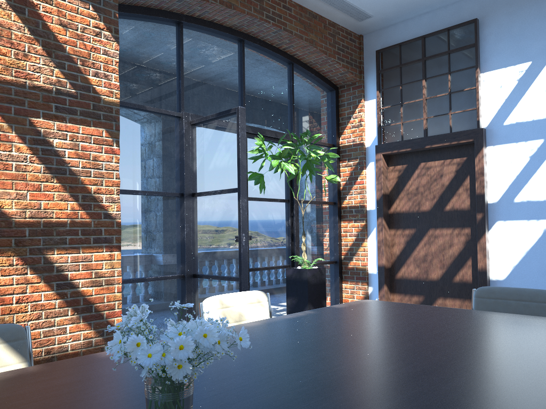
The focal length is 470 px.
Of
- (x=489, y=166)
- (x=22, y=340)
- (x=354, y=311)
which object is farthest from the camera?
(x=489, y=166)

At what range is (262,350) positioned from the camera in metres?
1.90

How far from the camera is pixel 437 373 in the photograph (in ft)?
5.11

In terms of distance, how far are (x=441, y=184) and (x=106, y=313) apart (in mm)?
4143

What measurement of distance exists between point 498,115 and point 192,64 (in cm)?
343

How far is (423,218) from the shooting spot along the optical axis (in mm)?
5973

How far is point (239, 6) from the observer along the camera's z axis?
16.1 ft

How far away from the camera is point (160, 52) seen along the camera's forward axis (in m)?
4.73

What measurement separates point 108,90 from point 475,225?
4.22 m

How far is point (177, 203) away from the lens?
190 inches

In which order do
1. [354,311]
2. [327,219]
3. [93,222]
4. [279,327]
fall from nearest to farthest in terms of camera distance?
1. [279,327]
2. [354,311]
3. [93,222]
4. [327,219]

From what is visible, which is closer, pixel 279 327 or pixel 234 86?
pixel 279 327

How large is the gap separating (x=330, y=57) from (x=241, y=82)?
4.30 ft

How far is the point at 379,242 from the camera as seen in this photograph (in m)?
6.24

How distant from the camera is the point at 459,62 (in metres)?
5.55

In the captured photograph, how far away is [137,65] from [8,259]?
7.39 feet

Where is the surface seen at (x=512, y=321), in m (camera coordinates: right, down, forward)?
(1.22, 0.50, 2.40)

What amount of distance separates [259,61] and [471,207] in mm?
3074

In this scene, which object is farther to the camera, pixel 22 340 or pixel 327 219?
pixel 327 219

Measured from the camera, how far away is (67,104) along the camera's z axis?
3.57 metres

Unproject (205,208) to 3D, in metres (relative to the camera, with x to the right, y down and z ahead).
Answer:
(-0.68, -0.15, 4.76)

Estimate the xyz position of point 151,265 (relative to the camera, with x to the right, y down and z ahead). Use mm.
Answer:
(-1184, 410, 4590)

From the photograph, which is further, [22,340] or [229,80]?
[229,80]
